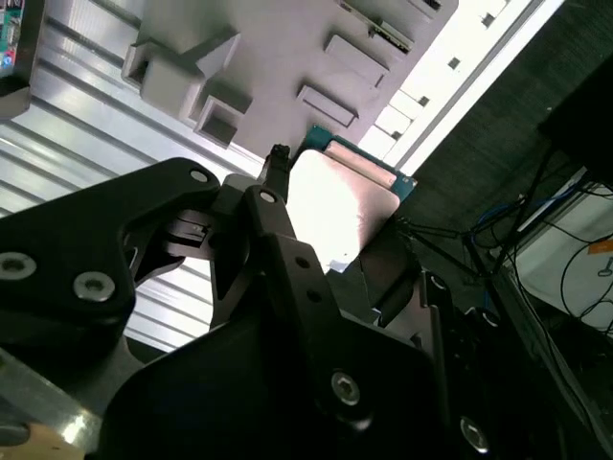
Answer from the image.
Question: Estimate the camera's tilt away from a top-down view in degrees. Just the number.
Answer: 35

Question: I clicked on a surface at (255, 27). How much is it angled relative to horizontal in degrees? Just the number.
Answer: 0

